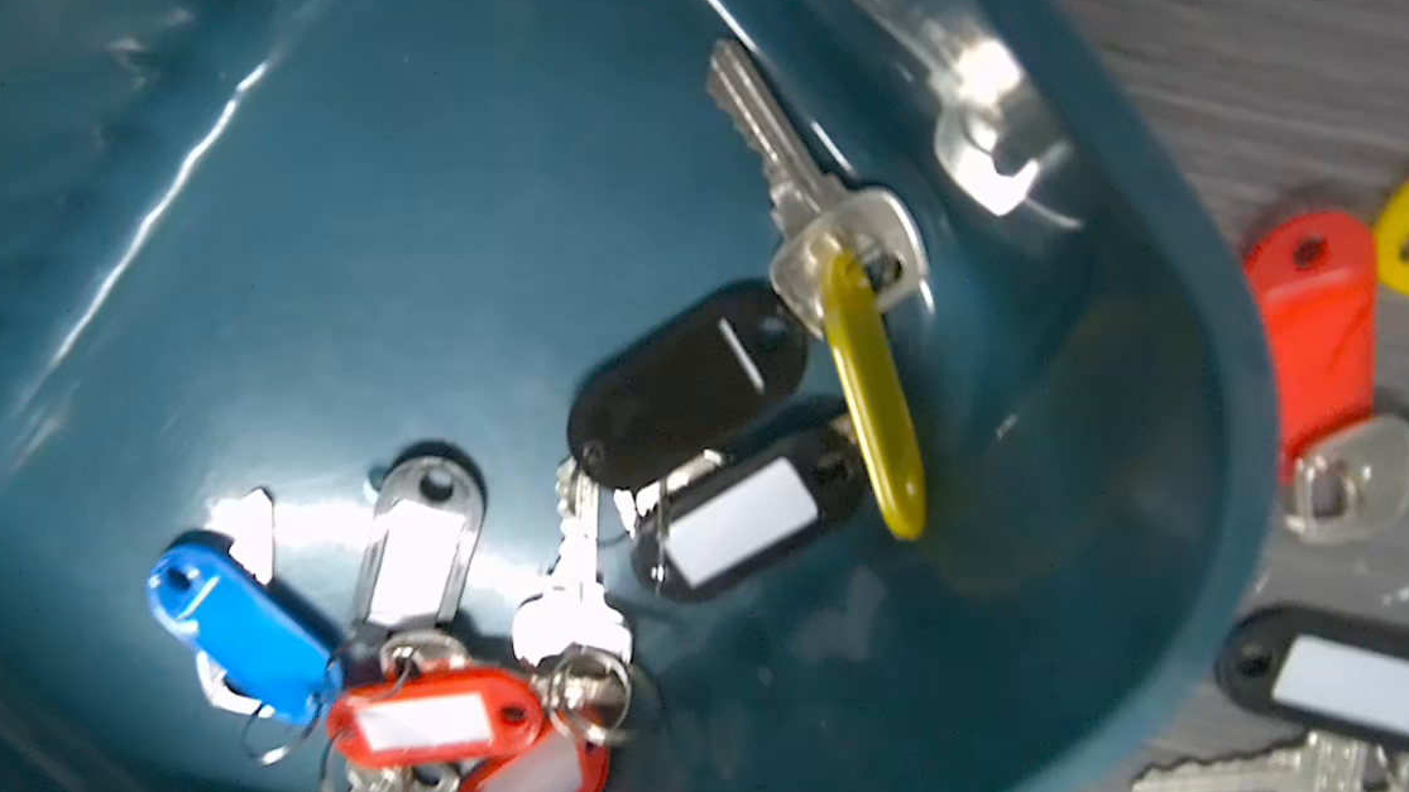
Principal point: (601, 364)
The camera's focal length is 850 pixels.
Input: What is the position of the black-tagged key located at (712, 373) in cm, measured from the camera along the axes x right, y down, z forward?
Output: (2.4, 0.1, 16.1)
